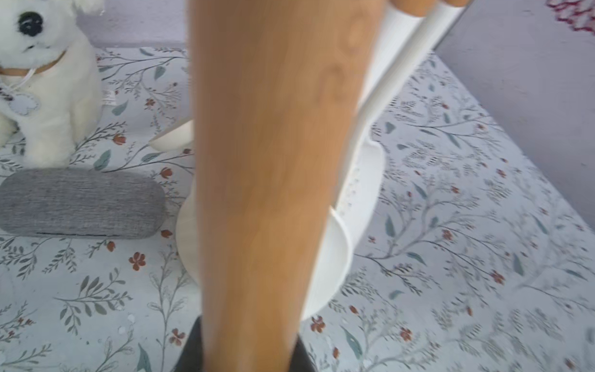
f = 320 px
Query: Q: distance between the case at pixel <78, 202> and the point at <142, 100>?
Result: 17.6 cm
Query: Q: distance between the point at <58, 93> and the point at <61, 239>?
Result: 13.6 cm
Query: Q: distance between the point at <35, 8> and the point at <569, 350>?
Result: 65.1 cm
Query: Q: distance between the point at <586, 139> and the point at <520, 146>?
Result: 10.1 cm
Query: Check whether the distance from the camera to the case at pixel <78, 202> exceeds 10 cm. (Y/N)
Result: Y
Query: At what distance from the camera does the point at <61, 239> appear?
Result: 29.7 cm
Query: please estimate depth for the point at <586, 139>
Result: 65.7 cm
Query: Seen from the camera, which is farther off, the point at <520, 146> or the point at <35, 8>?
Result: The point at <520, 146>
